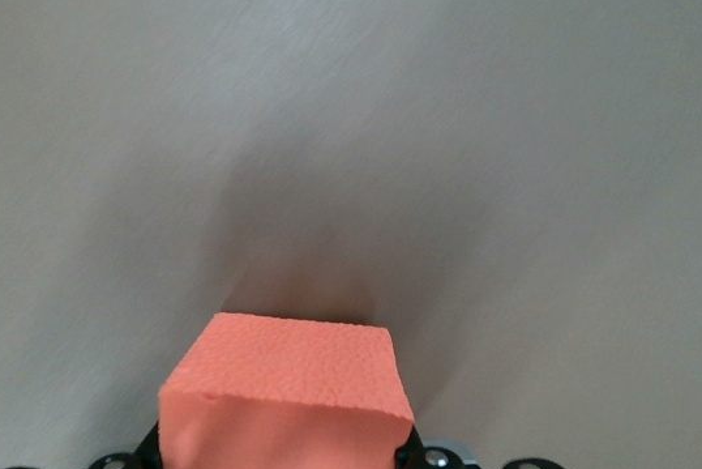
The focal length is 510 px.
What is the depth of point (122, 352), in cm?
17.4
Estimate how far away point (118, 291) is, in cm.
17.0
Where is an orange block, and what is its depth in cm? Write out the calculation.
Position in the image: (285, 414)
Edges: (159, 425), (410, 425)
Size in pixels = 410 - 159 = 251 px
Real size ≈ 5.6 cm
Distance = focal length · real size / size in pixels = 510 · 5.6 / 251 = 11.4 cm
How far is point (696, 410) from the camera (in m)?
0.189
